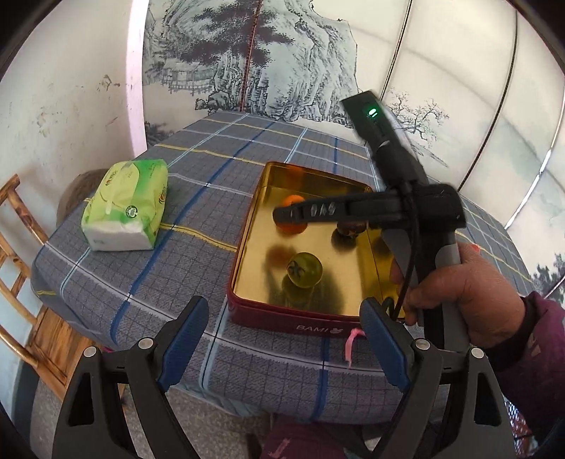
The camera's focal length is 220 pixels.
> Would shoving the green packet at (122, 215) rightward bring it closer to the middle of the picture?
yes
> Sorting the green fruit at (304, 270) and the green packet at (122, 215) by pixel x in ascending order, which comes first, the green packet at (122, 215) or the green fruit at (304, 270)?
the green packet
